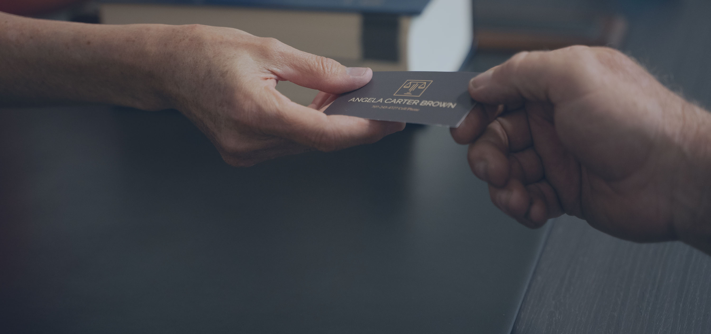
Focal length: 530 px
camera to the business card at (410,98) distance pls
[cm] Reply in plain English. -> From the lens, the business card at (410,98) is about 28.3 cm away.
